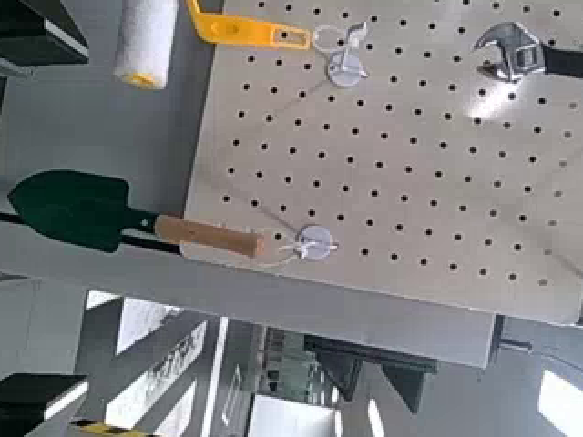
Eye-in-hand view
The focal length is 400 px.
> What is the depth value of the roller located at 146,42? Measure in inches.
~12.8 inches
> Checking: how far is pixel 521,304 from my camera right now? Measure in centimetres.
~37.8 centimetres
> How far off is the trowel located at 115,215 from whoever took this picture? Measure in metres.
~0.321 metres
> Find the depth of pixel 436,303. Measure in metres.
~0.409 metres
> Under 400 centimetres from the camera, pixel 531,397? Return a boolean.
true
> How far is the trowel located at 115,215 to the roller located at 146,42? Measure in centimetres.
~14.6 centimetres
